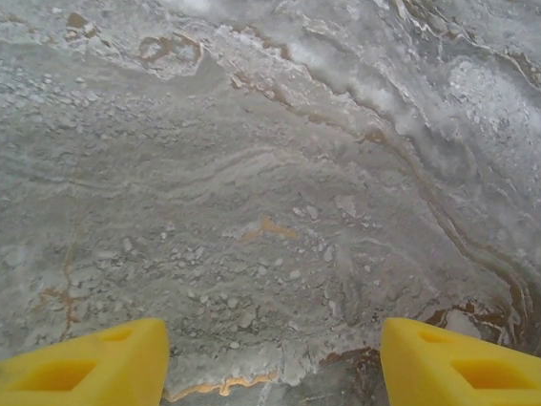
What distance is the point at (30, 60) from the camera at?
I'd say 11.0cm.
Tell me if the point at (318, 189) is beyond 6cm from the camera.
Yes
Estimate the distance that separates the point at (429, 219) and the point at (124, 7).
They're about 14.5cm apart.
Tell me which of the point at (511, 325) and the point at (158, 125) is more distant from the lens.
That's the point at (511, 325).
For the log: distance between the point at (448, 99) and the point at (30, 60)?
17.3cm or so.
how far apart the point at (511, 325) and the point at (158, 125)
Around 17.8cm, point to point.
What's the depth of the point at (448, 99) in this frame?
Close to 17.9cm.
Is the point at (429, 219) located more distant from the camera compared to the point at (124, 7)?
Yes
